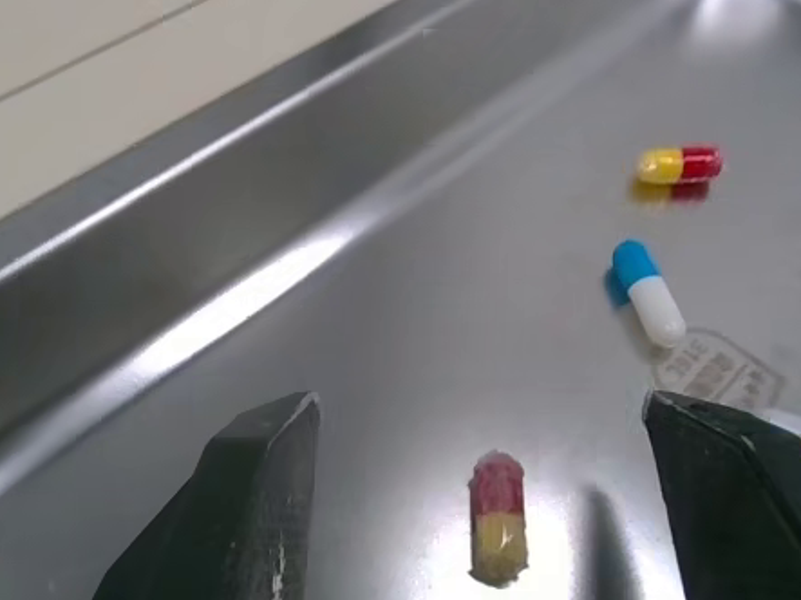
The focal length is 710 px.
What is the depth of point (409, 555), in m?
0.112
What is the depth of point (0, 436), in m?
0.116
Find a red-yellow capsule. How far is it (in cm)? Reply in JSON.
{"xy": [496, 515], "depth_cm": 11.3}
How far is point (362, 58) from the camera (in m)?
0.149
